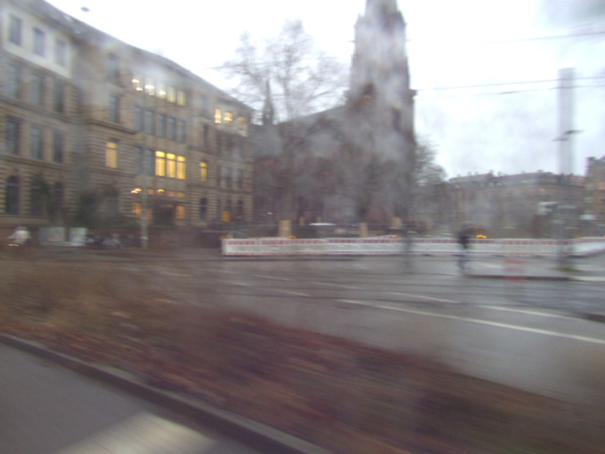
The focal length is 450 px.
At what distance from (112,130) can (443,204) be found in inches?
2159

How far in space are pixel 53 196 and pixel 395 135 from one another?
3226 cm

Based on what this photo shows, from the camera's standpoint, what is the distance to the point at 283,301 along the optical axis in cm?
2802

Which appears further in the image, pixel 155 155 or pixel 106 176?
pixel 155 155

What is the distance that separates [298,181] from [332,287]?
3570 cm

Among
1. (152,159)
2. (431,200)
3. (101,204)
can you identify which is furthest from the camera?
(431,200)

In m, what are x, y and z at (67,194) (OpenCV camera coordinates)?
(-21.85, -2.89, 40.84)

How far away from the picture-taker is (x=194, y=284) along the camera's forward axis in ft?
42.5

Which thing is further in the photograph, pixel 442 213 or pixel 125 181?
pixel 442 213

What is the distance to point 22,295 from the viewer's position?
26.6ft

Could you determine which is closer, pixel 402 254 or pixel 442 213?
pixel 402 254

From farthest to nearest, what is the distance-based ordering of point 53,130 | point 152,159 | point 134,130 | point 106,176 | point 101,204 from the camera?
point 152,159 > point 134,130 > point 106,176 > point 53,130 > point 101,204

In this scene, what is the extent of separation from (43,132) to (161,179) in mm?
14435

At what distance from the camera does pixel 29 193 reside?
3660 centimetres

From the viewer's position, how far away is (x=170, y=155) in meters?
52.1

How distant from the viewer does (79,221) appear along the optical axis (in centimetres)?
3850

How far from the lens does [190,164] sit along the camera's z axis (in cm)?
5480

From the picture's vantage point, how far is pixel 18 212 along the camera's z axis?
36.0 metres

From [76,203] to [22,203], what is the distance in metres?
4.46

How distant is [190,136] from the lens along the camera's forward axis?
54953mm

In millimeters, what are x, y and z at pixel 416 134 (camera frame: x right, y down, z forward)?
(12591, -9863, 49401)

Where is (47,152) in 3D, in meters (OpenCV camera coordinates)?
(-22.49, -6.42, 38.58)

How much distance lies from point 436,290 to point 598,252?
84.8 feet
